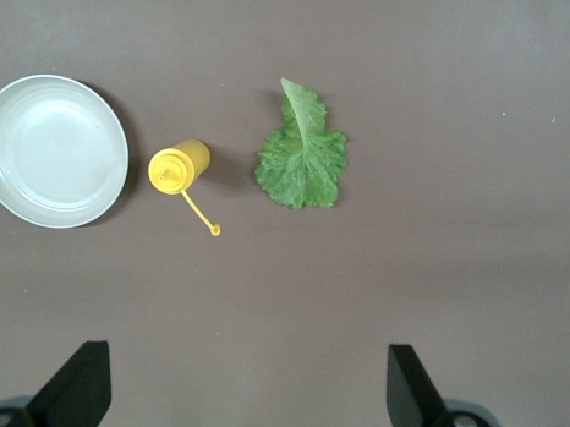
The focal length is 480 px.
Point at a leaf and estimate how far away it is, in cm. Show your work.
Position in the image: (301, 165)
Edge pixels: (289, 204), (321, 100)
Span in the image = √((321 - 289)² + (204 - 100)²) = 109 px
Physical span ≈ 14.1 cm
Distance from the camera = focal length · physical span / span in the image = 480 · 14.1 / 109 = 62.1 cm
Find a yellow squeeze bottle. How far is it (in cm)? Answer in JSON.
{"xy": [176, 165], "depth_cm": 47.8}
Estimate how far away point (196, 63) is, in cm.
60.5
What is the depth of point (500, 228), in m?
0.635
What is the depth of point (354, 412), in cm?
69.3
